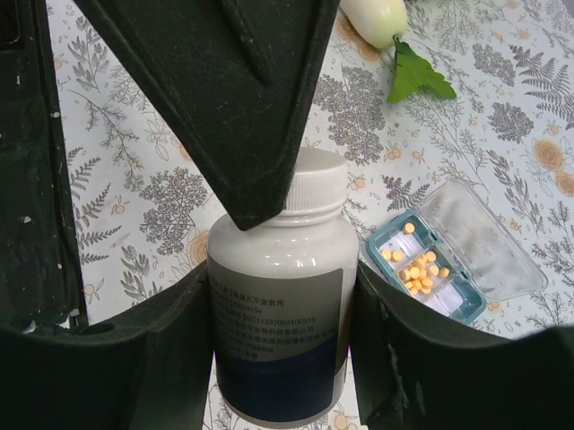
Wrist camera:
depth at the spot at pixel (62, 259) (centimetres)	29.5
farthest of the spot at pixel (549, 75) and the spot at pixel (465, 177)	spot at pixel (549, 75)
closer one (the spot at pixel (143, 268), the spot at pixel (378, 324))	spot at pixel (378, 324)
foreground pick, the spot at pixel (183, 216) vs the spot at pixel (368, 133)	spot at pixel (183, 216)
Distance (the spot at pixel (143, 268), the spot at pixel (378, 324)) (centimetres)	25.4
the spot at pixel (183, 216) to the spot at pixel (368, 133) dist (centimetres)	21.5
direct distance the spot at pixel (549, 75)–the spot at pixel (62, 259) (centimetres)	61.4
